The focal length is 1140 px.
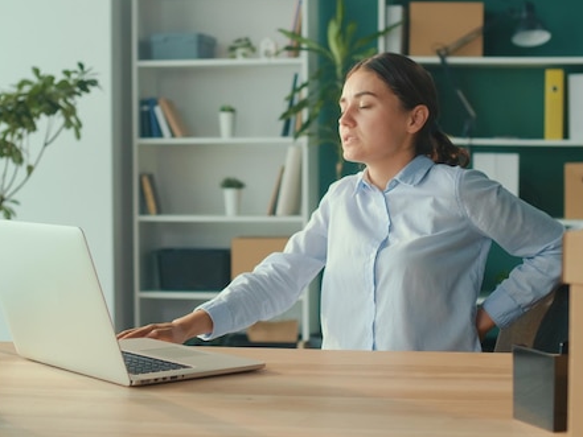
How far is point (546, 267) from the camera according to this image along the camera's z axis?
2.49 metres

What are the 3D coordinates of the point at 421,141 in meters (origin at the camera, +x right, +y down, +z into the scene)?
(0.31, -0.18, 2.70)

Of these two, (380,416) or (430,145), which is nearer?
(380,416)

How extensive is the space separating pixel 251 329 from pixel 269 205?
608 millimetres

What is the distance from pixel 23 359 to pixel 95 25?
11.0 feet

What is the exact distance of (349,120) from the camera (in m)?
2.62

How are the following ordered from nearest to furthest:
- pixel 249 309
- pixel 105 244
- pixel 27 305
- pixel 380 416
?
pixel 380 416 < pixel 27 305 < pixel 249 309 < pixel 105 244

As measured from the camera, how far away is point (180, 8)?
5.55 meters

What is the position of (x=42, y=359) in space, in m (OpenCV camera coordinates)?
(-0.43, 0.25, 1.97)

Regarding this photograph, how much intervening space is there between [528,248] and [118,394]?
115 centimetres

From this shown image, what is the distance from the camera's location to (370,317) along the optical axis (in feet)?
8.40

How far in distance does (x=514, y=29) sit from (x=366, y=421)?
4.10 m

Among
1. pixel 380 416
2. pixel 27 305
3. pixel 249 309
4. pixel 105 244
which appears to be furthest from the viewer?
pixel 105 244

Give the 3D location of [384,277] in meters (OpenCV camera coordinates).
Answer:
(0.21, 0.13, 2.53)

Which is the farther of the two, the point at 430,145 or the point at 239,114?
the point at 239,114

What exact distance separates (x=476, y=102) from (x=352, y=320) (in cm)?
301

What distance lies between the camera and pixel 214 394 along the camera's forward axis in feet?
5.64

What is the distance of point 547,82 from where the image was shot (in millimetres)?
5117

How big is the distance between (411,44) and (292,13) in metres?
0.66

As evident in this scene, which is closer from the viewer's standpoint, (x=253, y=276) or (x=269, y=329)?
(x=253, y=276)

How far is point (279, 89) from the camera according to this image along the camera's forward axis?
5.48 m

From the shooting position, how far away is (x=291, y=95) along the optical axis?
4.99m

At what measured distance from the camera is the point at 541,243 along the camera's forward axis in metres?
2.53
